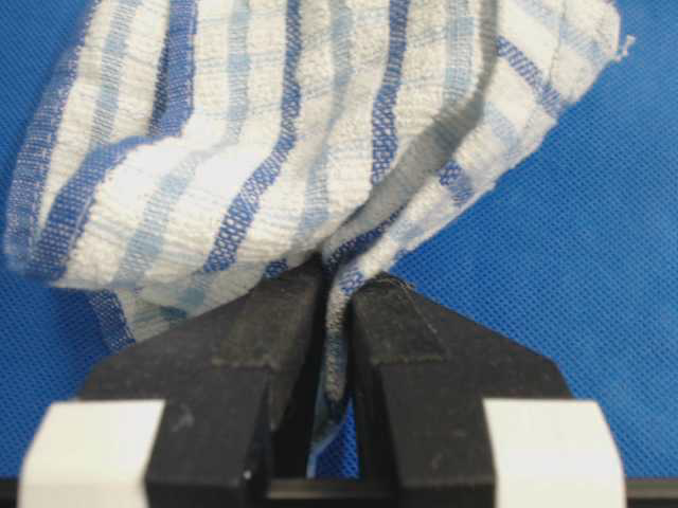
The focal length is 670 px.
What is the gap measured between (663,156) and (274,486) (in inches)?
5.21

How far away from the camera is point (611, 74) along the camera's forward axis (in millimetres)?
168

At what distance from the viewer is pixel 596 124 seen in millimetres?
165

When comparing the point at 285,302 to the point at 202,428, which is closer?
the point at 202,428

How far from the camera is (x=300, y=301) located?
111mm

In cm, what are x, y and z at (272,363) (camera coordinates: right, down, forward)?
(-0.7, 1.4, 8.5)

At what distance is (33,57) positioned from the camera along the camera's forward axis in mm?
164

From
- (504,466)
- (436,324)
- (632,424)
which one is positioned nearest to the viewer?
(504,466)

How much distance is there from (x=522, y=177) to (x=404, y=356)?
0.090m

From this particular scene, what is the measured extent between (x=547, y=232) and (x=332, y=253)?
2.53 inches

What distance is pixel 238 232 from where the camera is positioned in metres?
0.112

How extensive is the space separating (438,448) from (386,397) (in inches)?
0.40

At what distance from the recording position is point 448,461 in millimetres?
68

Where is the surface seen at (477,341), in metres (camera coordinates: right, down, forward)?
(0.021, 0.013, 0.092)

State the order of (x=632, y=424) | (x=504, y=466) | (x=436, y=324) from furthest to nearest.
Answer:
(x=632, y=424)
(x=436, y=324)
(x=504, y=466)

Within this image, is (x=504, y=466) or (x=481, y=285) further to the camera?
(x=481, y=285)

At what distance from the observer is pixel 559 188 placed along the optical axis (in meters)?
0.162

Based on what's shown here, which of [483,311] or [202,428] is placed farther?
[483,311]

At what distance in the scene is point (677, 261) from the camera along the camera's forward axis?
159 mm

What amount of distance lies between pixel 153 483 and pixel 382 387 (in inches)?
1.11

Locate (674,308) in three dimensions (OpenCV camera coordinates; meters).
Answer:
(0.081, 0.014, 0.157)

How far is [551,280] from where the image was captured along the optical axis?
158mm
